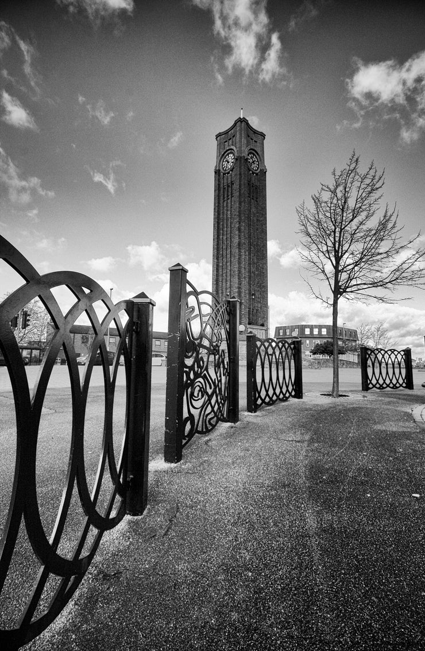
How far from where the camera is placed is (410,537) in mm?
1499

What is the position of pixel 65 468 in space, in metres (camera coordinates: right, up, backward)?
(-1.30, -1.26, -2.45)

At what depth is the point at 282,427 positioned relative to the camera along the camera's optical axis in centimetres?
378

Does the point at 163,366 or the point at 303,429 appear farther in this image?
the point at 163,366

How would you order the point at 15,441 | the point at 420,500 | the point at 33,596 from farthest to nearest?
the point at 15,441 > the point at 420,500 > the point at 33,596

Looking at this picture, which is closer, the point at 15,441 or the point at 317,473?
the point at 317,473

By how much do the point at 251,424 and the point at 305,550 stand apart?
256 cm

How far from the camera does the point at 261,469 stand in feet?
7.86

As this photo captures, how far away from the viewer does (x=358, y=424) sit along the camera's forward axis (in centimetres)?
403

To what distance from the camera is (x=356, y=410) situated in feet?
17.0

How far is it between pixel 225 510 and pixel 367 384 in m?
8.45

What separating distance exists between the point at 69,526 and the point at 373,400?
6.66m

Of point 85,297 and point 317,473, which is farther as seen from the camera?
point 317,473

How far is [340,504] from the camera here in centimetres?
184

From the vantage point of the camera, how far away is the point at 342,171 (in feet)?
25.8

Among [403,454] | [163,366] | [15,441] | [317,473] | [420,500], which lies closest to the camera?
[420,500]

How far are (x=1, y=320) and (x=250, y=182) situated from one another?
4462 cm

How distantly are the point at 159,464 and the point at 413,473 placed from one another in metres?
2.18

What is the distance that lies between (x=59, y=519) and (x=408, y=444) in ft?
11.5

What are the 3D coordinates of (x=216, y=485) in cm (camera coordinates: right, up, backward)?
(3, -121, -208)

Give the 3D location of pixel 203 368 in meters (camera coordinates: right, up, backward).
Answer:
(-0.11, -0.48, -3.09)

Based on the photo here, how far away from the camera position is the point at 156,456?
106 inches

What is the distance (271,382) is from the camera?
5910 mm
